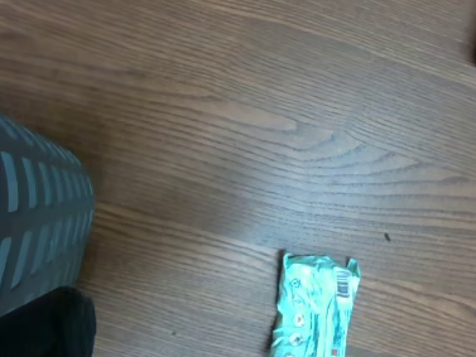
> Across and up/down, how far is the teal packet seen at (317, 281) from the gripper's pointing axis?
You'd move 30 millimeters right and 184 millimeters down.
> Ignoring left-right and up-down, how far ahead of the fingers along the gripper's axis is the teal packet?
Still 217 millimeters.
